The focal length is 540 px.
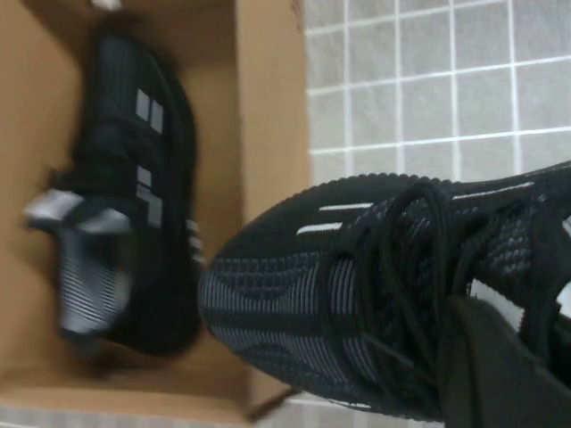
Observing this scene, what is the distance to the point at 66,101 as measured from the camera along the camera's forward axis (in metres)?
0.46

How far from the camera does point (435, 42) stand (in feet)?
1.29

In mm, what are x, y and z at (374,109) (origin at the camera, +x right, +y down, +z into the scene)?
(69, -84, 406)

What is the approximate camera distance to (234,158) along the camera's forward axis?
17.76 inches

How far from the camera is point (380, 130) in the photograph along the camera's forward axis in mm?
403

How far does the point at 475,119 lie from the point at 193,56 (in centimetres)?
24.5

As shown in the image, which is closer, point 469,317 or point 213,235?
point 469,317

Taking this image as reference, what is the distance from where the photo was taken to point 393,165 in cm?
39.7

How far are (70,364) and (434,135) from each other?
347 millimetres

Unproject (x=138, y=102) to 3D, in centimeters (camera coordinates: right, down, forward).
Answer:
(-11.5, -9.6, 43.5)

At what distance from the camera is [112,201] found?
41.3 cm

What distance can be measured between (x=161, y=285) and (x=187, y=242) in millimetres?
42

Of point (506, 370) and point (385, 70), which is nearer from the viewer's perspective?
point (506, 370)

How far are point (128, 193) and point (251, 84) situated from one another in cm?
14.0

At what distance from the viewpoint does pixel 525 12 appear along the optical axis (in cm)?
36.7

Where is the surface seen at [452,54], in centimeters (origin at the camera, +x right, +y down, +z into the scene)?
(12.1, -11.9, 38.6)

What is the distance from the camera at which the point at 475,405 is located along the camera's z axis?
72mm

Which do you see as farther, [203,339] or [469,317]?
[203,339]

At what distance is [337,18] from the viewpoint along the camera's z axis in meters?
0.43

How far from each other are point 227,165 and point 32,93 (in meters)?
0.16

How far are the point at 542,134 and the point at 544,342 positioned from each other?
0.998 ft
